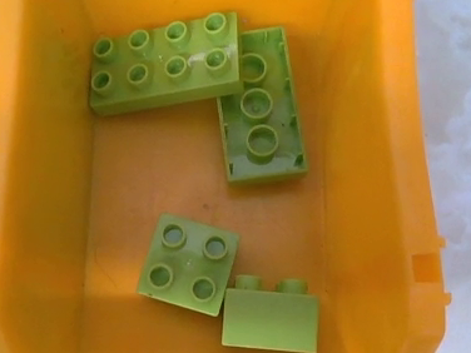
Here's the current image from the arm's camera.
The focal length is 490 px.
**If the lime green lego located at x=179, y=63 were shoved straight toward the lime green brick located at x=259, y=123, which way would it slide in the camera's view, right or left?
Options: left | right**
right

**Counting the lime green brick located at x=259, y=123 and the lime green lego located at x=179, y=63, how many lie further right in the image than the lime green lego located at x=179, y=63: none or one?
Options: one | none**
one

